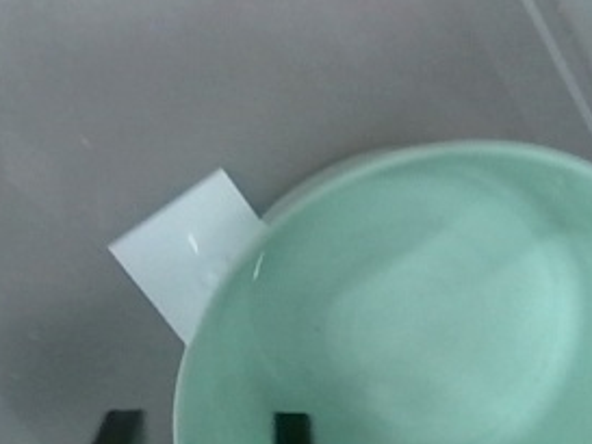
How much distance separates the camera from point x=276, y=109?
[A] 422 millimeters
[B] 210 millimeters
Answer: [B] 210 millimeters
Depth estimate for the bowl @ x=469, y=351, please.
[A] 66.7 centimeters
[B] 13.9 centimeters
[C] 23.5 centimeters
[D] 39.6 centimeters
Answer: [C] 23.5 centimeters
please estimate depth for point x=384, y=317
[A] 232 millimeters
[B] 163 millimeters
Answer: [A] 232 millimeters
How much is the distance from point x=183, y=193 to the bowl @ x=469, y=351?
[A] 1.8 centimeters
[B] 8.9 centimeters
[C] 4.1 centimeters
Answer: [B] 8.9 centimeters
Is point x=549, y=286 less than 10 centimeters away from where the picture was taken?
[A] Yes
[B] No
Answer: [B] No
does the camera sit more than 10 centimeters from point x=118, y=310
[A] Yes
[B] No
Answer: [A] Yes
